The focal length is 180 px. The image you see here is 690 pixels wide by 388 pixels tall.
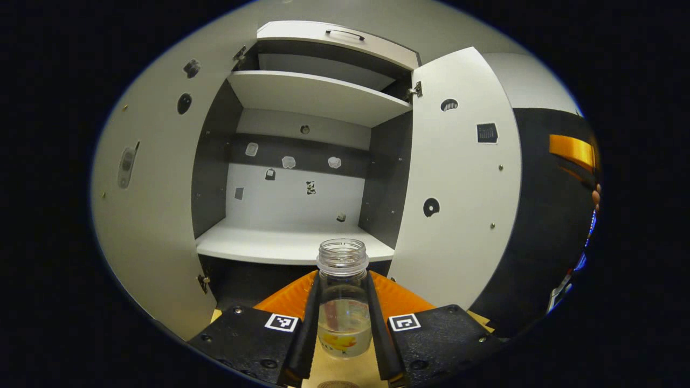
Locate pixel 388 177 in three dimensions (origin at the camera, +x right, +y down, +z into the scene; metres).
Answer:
(0.125, -0.063, 0.472)

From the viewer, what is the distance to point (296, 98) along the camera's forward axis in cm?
39.3

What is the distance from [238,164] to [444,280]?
62.5cm

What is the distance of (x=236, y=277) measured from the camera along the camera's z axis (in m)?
0.389

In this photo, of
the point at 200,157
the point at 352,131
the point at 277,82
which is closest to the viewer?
the point at 200,157

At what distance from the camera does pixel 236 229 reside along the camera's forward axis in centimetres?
39.8

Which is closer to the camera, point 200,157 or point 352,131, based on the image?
point 200,157

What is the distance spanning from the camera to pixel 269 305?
0.257 feet

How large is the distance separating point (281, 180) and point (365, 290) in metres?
0.483

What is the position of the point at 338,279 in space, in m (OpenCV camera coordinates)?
(-0.004, 0.073, 0.119)

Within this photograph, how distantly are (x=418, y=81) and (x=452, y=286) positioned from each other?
52.9cm

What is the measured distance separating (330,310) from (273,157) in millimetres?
511

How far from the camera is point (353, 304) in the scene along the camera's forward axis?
106 millimetres

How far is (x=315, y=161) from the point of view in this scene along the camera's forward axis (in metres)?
0.551

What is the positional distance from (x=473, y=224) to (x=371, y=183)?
0.390 metres

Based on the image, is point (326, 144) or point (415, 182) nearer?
point (415, 182)

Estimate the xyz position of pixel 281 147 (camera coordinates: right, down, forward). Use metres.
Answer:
(-0.200, -0.179, 0.506)

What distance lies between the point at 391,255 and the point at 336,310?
290 millimetres

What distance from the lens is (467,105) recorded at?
0.209m

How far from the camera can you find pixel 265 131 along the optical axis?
0.479m

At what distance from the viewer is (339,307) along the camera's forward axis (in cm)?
10.5

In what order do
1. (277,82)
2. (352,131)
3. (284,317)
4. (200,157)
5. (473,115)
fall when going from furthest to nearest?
(352,131), (277,82), (200,157), (473,115), (284,317)

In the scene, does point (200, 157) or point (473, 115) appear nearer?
point (473, 115)
